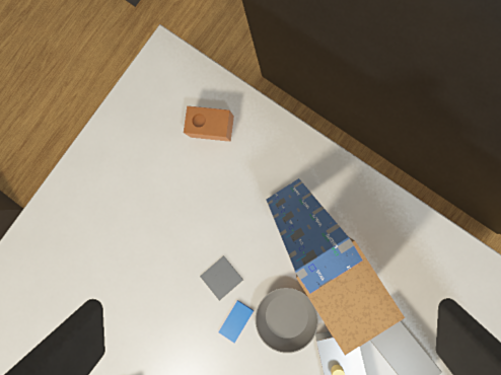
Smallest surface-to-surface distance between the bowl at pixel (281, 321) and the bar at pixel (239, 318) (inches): 0.6
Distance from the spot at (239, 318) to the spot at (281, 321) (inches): 2.7
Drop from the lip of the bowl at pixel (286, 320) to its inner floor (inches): 0.8
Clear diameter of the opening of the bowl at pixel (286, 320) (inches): 3.9
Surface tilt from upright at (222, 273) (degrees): 90
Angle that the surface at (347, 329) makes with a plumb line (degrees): 90
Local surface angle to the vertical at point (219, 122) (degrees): 90
